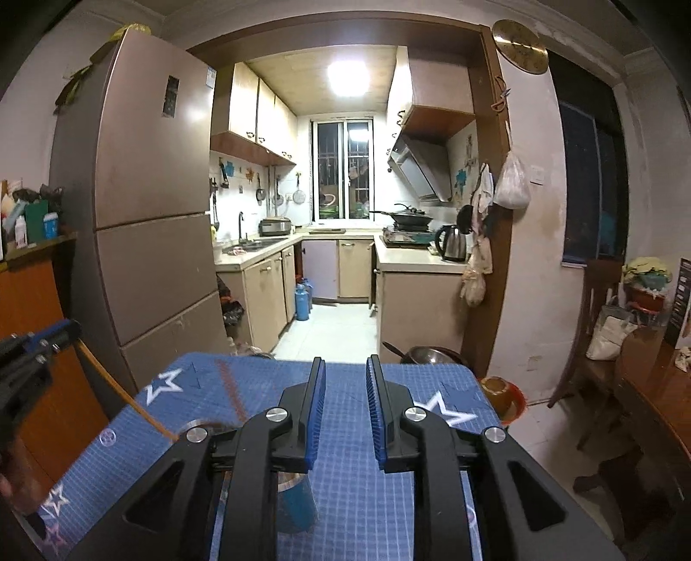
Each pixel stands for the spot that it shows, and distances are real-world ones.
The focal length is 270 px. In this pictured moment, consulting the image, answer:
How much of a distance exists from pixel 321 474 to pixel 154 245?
2.704ft

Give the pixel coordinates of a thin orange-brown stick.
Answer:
[125,395]

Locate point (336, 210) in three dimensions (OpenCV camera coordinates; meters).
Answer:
(-0.106, -1.080, 3.317)

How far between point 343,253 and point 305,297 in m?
0.65

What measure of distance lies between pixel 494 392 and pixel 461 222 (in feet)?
2.72

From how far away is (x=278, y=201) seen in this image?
3.15m

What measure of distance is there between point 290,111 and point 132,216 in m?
2.71

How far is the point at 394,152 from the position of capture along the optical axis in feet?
7.36

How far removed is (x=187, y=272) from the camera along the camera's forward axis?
89.7cm

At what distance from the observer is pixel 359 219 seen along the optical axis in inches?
131.28

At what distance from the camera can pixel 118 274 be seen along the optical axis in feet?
1.86

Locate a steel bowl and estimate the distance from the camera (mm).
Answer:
(427, 354), 1455 mm

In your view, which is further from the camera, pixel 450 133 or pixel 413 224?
pixel 413 224

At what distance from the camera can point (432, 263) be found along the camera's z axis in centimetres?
140.9

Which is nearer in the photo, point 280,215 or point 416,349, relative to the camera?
point 416,349

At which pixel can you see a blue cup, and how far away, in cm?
[296,502], 21.1 cm

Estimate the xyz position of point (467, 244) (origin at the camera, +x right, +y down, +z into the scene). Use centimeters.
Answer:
(75.1, -29.9, 147.7)

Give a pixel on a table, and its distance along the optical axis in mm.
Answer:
(259, 380), 567 mm

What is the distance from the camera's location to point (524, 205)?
3.078 ft

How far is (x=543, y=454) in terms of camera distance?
36.02 inches

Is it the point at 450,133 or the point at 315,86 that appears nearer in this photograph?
the point at 450,133

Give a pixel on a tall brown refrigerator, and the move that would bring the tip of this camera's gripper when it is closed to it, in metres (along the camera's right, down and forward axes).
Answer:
(142, 193), offset (-0.640, -0.355, 0.487)
